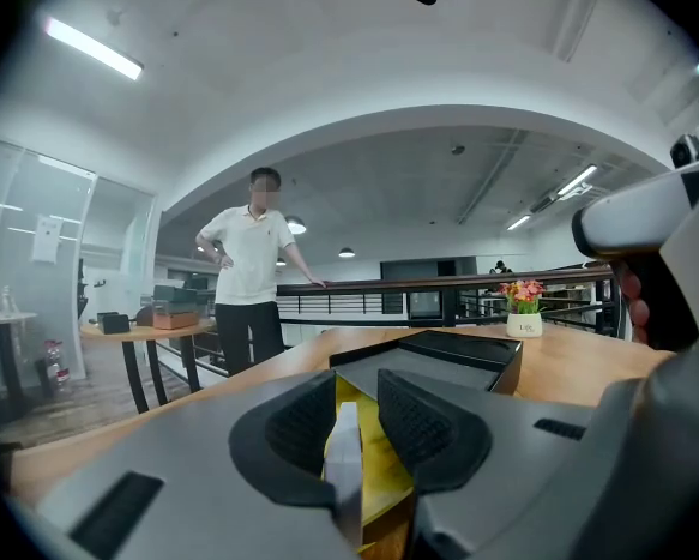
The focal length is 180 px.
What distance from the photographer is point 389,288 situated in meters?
1.107

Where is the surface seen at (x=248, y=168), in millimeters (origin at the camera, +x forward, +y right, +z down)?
(1727, -1143, -1249)

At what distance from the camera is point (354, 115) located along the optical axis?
116.7cm

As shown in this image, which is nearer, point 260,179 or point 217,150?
point 260,179

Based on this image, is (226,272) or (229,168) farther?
(229,168)

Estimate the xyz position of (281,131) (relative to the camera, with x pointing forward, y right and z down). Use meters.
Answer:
(1.419, -0.677, -1.431)

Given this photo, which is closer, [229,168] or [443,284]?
[443,284]

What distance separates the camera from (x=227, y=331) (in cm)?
105.5

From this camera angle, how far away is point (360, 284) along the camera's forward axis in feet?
3.839

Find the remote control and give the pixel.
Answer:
[347, 452]

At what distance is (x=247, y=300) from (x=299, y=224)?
2847 millimetres

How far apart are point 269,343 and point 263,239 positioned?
2.361ft

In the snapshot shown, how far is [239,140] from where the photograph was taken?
5.434 feet

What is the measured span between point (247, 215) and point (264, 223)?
13.3 centimetres

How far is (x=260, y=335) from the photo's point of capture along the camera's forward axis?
3.813 feet

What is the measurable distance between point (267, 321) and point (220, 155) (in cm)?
222.8

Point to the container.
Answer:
(457,351)

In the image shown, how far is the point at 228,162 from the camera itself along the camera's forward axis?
166.7cm

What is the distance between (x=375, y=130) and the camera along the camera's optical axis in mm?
1282
